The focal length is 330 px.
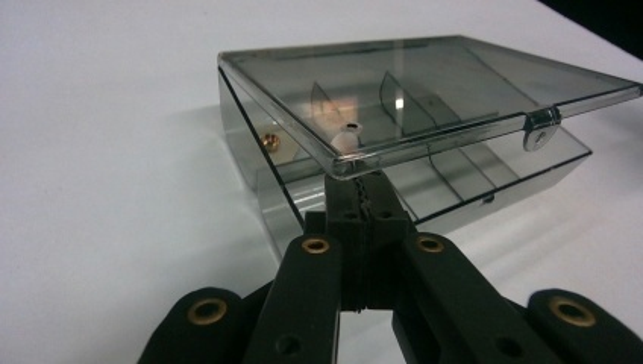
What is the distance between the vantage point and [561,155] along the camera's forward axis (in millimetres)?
201

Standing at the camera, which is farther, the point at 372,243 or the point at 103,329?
the point at 103,329

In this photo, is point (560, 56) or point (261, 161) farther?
point (560, 56)

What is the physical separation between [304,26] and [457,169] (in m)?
0.198

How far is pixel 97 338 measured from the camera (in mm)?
124

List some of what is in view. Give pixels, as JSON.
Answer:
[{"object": "clear box", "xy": [410, 123]}]

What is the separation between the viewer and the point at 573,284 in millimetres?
183

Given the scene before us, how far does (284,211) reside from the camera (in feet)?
0.401

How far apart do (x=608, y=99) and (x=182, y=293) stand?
228 millimetres

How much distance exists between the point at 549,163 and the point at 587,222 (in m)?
0.051

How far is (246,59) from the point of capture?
0.174 m

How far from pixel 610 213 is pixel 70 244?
32.4cm

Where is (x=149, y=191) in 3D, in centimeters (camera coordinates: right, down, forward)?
(-8.8, 0.5, 16.7)

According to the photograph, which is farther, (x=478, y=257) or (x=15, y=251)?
(x=478, y=257)

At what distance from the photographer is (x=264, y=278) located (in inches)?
5.93

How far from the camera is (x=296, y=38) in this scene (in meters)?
0.295

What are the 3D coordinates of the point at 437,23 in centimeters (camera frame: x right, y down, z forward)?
(13.5, -18.5, 38.2)

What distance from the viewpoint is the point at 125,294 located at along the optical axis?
0.135m
